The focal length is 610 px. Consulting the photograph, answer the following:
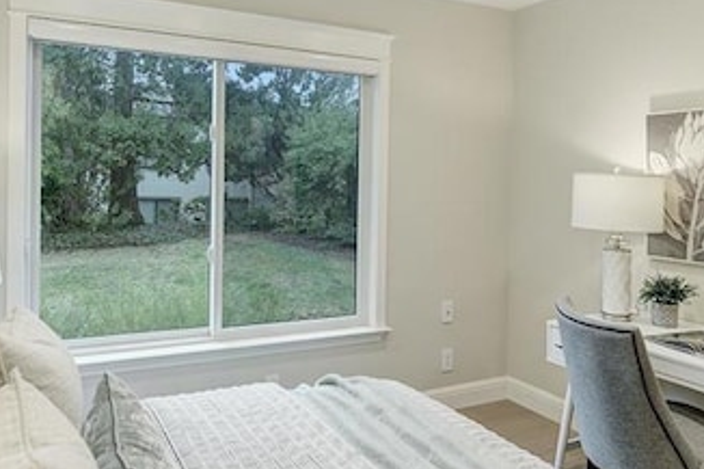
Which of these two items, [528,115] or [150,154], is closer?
[150,154]

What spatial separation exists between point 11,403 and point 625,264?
2795 mm

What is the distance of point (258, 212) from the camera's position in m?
3.32

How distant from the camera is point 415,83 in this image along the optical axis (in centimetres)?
362

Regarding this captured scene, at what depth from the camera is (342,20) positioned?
335 cm

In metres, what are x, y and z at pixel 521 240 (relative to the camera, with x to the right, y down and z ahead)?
(1.05, 0.03, 3.95)

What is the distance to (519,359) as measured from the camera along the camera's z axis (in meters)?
3.99

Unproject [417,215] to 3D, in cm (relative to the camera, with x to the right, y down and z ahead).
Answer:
(38, -12, 369)

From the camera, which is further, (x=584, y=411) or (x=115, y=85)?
(x=115, y=85)

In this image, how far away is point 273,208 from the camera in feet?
11.0

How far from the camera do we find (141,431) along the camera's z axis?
1.32 metres

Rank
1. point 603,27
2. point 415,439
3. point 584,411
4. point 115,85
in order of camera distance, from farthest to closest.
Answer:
point 603,27 > point 115,85 > point 584,411 > point 415,439

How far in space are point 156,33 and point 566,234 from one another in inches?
99.0

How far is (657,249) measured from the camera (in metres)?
3.16

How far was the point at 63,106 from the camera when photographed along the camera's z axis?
2776mm

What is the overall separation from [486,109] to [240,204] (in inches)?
67.0

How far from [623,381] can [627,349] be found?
0.41ft

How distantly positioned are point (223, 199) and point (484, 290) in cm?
180

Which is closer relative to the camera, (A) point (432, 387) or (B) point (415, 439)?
(B) point (415, 439)

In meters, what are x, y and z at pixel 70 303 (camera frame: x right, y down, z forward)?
(-1.35, 0.33, 2.85)

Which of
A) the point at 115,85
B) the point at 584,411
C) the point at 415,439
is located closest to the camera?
the point at 415,439

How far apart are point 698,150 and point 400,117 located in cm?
149

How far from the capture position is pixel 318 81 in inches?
135
